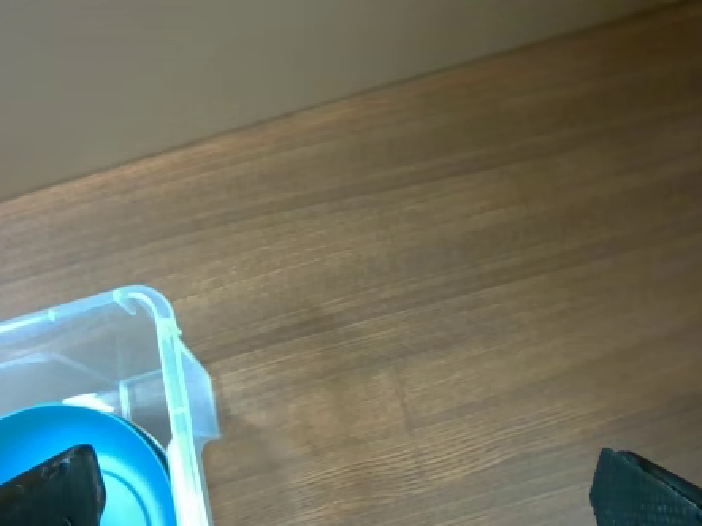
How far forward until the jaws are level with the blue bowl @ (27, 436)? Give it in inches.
9
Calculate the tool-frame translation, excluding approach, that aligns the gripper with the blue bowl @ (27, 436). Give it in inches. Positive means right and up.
[-10, -7]
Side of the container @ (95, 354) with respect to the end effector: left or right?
left
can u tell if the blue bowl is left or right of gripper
left
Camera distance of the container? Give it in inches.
15
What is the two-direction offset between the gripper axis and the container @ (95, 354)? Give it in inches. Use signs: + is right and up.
[-8, -5]
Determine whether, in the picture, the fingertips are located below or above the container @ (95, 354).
below
